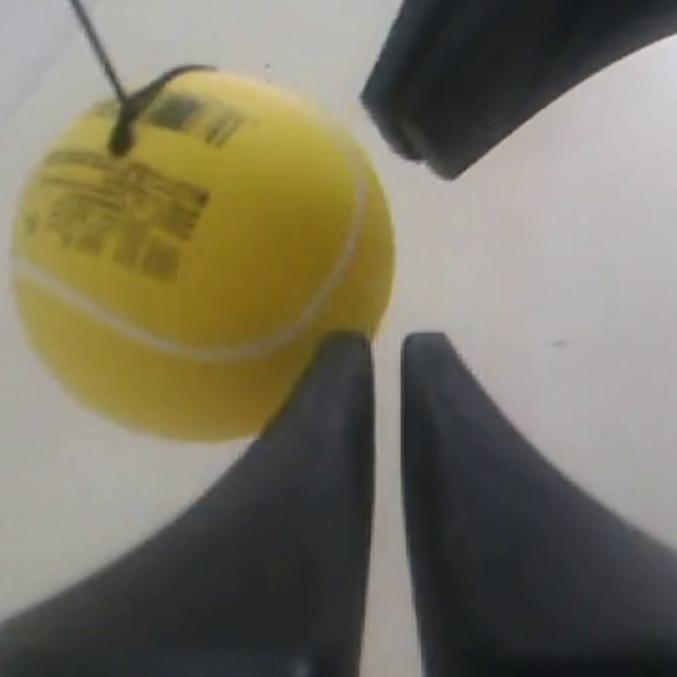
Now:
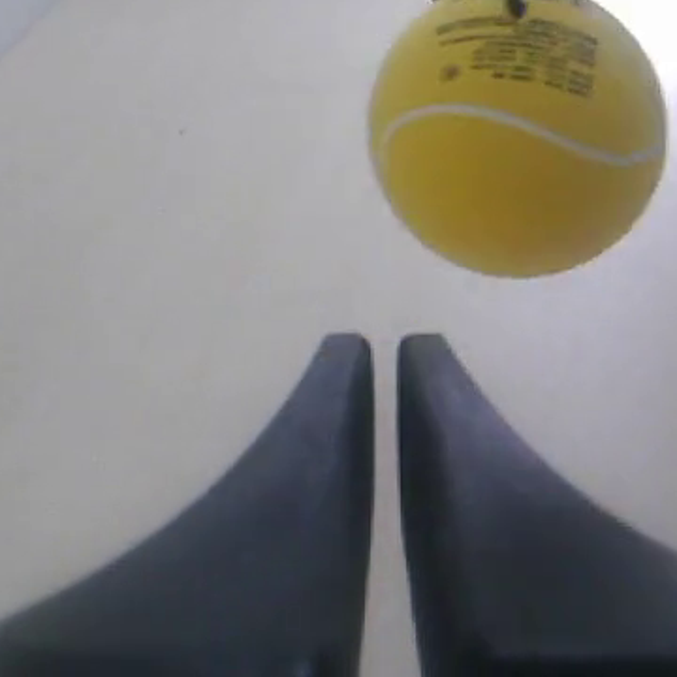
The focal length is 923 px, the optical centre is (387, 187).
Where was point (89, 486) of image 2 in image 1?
[173, 460]
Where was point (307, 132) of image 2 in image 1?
hidden
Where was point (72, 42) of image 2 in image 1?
out of view
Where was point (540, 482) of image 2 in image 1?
on the gripper
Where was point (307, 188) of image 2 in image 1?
hidden
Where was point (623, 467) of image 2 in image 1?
out of view
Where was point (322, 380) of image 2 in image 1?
on the gripper
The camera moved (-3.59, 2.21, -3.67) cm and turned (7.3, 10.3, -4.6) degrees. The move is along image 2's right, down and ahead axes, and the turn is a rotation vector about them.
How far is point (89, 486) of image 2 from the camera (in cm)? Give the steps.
In image 1: (173, 460)
Lens distortion: small
With the camera's turn undone = (173, 460) rotated by (-7.3, -10.3, 4.6) degrees = (-57, 589)
Shift in x = -57 − 89 = -146 px
Pixels from centre = -57 − 387 = -444 px
Depth = (focal length × move right − pixels from centre × move ahead) ÷ shift = (923 × (-3.59) − (-444) × (-3.67)) ÷ (-146) = (-3313.57 − 1629.48) ÷ (-146) = -4943.05 ÷ (-146) = 33.9 cm
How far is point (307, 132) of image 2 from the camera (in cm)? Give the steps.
In image 1: hidden, so can't triangulate
Depth by eye ≈ 52.2 cm
